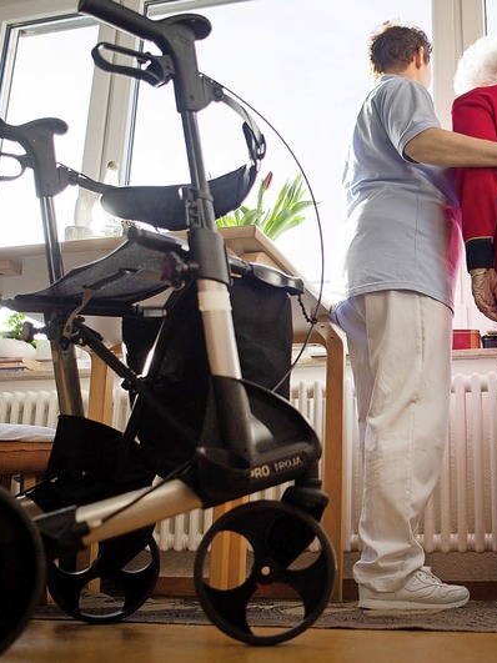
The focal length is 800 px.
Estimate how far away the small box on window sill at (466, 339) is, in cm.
245.5
